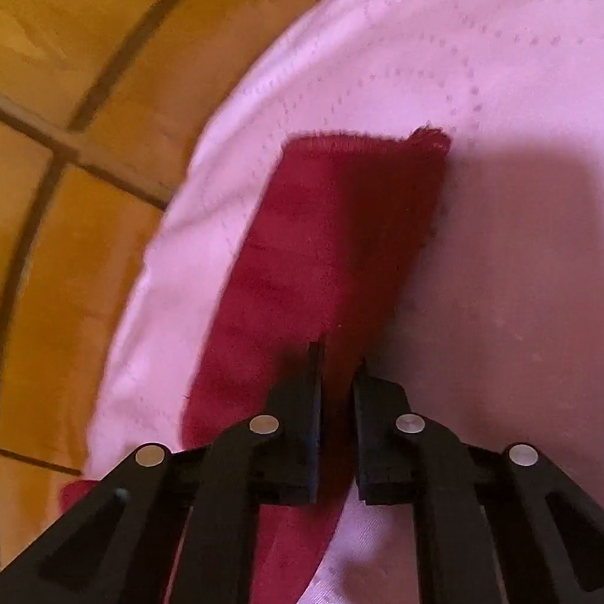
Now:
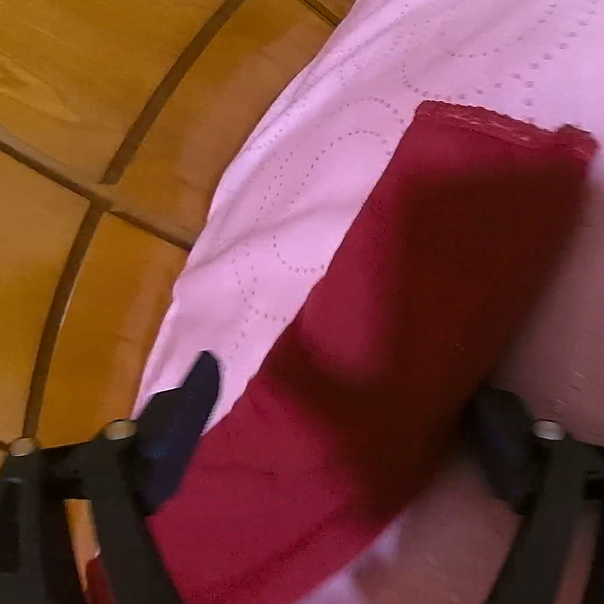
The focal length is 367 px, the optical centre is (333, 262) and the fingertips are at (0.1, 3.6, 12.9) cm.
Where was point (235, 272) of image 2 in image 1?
[225, 238]
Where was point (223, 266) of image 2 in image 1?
[210, 230]
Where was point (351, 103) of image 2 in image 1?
[385, 39]
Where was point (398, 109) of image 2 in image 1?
[456, 47]
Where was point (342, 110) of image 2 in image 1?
[374, 46]
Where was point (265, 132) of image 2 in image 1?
[264, 74]
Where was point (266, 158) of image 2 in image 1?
[266, 102]
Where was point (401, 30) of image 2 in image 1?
out of view
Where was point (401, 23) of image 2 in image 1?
out of view
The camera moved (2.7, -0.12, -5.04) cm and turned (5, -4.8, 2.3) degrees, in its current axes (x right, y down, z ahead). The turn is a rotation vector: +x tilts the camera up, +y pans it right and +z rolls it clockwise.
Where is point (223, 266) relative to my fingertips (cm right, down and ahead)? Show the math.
Match in image 1: (210, 230)
Lens distortion: small
Corrected for the turn = (210, 230) rotated by (-5, 4.8, -2.3) degrees = (243, 267)
Parallax in x = 243 − 223 = 20 px
Pixels from centre = 243 − 333 = -90 px
Depth = (focal length × move right − pixels from centre × move ahead) / parallax = (367 × 2.7 − (-90) × (-5.04)) / 20 = (990.9 − 453.6) / 20 = 537.3 / 20 = 26.9 cm
Right of the camera ≈ -8.3 cm
Down from the camera ≈ 0.3 cm
Offset = (right, down, depth) − fingertips = (-8.3, 0.3, 26.9) − (0.1, 3.6, 12.9) = (-8.4, -3.3, 14.0) cm
Between the fingers? no
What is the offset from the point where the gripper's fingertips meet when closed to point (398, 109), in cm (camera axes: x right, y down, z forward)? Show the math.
Match in image 1: (456, 47)
Lens distortion: too large to triangulate
Depth by eye ≈ 19.2 cm
Right of the camera ≈ 3.7 cm
Down from the camera ≈ -8.6 cm
Offset = (right, down, depth) − fingertips = (3.7, -8.6, 19.2) − (0.1, 3.6, 12.9) = (3.6, -12.2, 6.3) cm
Between the fingers? no
